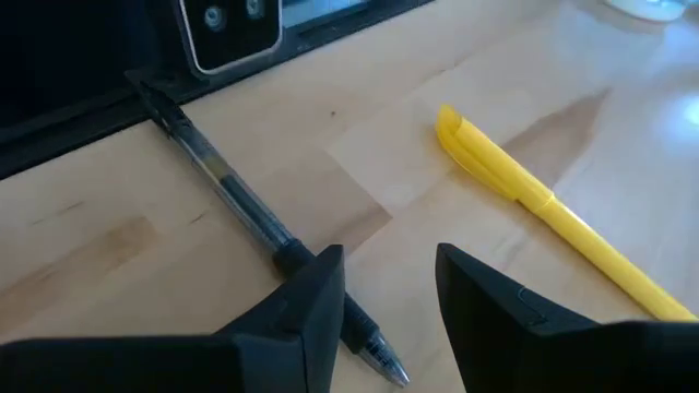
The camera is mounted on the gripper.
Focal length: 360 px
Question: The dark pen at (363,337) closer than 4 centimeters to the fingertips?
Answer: yes

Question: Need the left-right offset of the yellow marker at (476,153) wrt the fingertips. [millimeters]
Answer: Around 42 millimeters to the right.

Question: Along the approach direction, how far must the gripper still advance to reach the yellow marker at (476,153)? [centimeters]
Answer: Around 5.6 centimeters forward.

